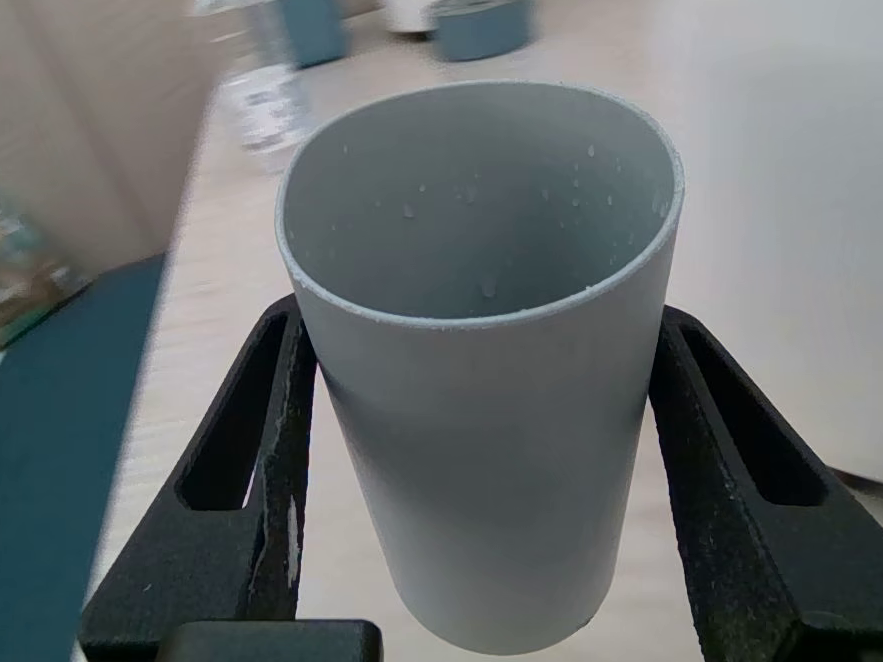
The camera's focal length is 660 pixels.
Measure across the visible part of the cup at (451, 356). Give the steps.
Real size ≈ 5.4 cm
Opposite edges: (308, 331), (647, 391)
Size in the image = √((647 − 308)² + (391 − 331)²) = 344 px
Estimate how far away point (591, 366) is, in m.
0.09
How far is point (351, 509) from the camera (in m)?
0.29
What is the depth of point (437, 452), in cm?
9.9
